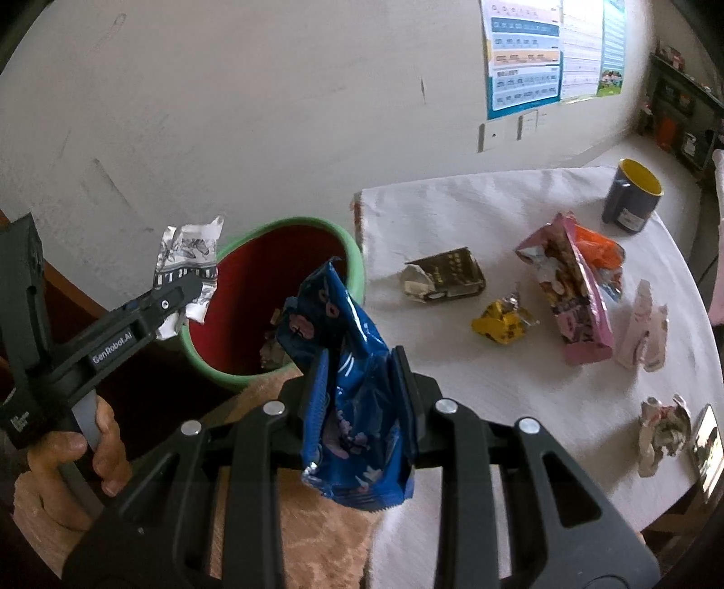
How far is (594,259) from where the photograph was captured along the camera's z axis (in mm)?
220

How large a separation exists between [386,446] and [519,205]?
0.36 meters

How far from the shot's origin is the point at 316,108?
1.322ft

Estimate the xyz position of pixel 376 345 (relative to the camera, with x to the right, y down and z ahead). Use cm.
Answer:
(0.7, 2.6, 12.1)

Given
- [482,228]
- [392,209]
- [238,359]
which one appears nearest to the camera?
[482,228]

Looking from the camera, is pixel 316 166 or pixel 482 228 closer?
pixel 482 228

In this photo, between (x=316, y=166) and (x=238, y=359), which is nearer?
(x=238, y=359)

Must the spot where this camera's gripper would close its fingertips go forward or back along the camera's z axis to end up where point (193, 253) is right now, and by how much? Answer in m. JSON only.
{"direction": "forward", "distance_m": 0.043}

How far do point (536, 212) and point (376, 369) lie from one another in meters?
0.34

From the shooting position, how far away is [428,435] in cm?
7.0

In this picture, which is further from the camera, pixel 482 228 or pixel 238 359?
pixel 238 359

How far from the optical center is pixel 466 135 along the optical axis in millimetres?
580

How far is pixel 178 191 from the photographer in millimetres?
388

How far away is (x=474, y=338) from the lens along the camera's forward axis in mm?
257

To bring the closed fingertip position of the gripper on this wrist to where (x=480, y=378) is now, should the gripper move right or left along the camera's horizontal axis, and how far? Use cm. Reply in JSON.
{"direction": "right", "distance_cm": 11.1}

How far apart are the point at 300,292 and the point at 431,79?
21.33 inches

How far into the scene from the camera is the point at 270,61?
30.7 cm

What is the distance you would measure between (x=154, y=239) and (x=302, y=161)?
1.055 ft

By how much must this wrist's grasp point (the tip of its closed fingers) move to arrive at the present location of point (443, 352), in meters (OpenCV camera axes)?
(0.079, 0.029, 0.128)

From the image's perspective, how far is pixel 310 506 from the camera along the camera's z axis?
12.5 centimetres

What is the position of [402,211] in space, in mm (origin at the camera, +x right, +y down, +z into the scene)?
(57, -101, 369)

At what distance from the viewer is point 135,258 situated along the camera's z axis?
0.42m

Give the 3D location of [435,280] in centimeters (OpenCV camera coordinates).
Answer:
(7.7, -0.5, 28.1)

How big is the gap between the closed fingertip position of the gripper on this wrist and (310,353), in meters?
0.03

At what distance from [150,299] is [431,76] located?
58.5cm

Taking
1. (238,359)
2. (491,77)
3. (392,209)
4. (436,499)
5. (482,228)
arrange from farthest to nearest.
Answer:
1. (491,77)
2. (238,359)
3. (392,209)
4. (482,228)
5. (436,499)

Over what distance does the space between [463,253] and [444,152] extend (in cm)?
42.9
